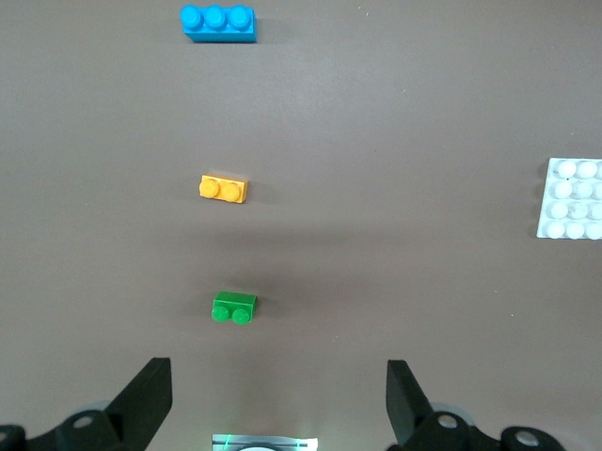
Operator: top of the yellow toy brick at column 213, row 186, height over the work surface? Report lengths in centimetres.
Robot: 4.4
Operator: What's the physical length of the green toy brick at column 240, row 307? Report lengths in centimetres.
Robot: 6.5
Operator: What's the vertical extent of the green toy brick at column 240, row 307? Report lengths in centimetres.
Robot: 5.1
